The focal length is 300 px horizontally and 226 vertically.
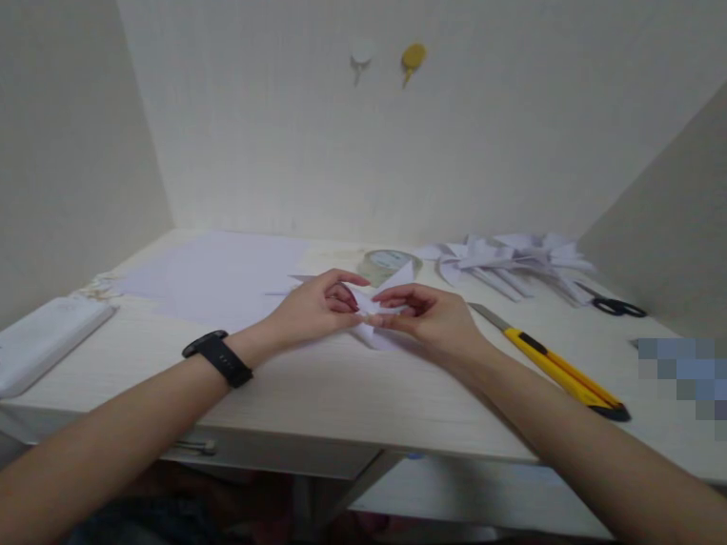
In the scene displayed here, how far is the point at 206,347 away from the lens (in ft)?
0.731

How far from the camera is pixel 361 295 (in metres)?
0.338

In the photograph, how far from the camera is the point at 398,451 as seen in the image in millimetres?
260

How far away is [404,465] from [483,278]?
1.431ft

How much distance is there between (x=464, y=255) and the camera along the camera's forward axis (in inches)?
22.73

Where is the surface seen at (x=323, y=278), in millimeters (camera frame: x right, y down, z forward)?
(-41, 9, 303)

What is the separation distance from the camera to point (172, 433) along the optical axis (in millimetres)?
186

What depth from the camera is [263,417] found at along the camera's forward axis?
0.251m

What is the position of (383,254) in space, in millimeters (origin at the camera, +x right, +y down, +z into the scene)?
(29, -38, 519)

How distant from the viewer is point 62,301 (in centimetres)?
27.2

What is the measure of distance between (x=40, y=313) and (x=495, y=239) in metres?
0.675

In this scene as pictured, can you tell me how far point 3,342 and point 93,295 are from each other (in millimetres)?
122

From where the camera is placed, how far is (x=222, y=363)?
220 millimetres

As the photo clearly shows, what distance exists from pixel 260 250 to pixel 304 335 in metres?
0.363

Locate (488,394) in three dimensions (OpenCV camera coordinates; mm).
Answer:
(109, 147, 289)

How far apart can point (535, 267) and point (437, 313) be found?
13.46 inches

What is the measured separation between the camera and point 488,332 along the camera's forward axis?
1.398 feet
